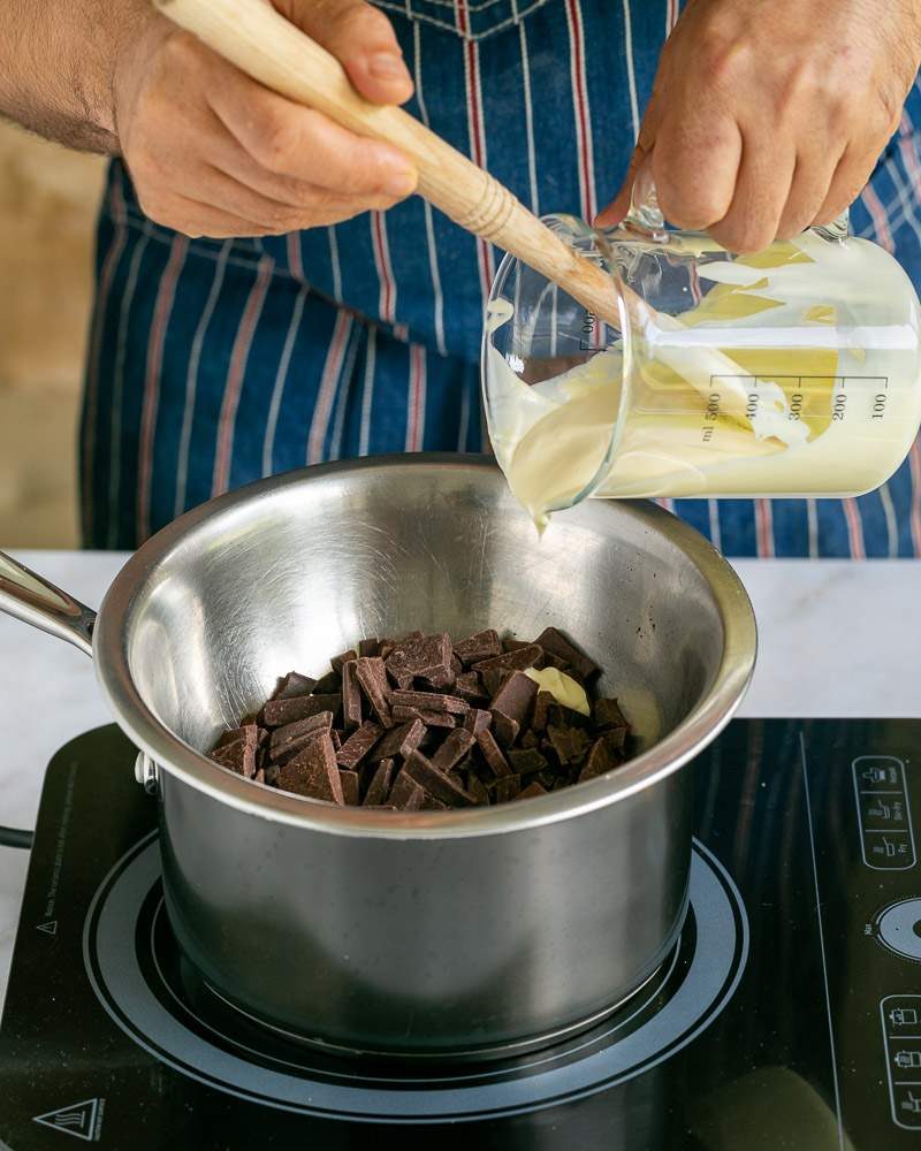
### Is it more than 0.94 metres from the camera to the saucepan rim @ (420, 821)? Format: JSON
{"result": false}

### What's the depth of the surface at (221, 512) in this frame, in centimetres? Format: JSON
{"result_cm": 84.7}

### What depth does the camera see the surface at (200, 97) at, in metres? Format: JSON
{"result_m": 0.738}

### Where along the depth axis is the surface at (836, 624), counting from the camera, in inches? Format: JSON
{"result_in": 39.0}

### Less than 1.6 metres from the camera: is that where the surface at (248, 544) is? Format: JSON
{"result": true}

